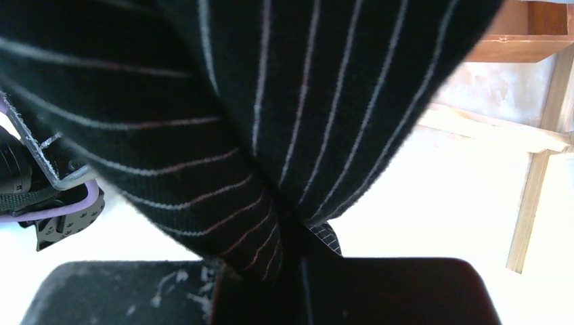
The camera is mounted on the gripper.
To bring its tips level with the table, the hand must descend 191 mm.
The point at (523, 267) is 16 mm above the table.
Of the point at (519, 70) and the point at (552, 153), the point at (519, 70) is lower.
